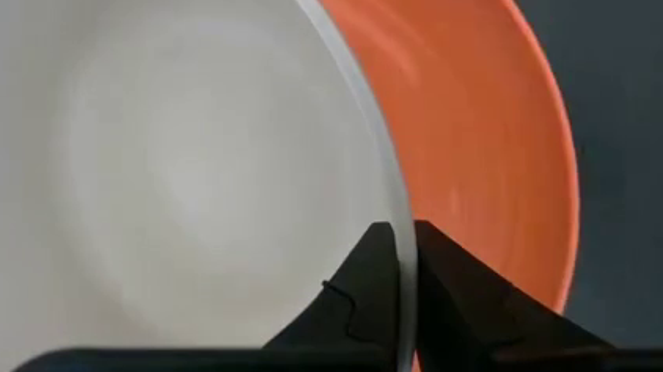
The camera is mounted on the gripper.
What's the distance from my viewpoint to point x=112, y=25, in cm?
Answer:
14.6
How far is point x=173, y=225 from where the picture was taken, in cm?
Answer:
16.4
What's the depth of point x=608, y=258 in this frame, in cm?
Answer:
19.8
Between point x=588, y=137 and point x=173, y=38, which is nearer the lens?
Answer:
point x=173, y=38
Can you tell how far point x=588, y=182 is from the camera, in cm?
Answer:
19.4
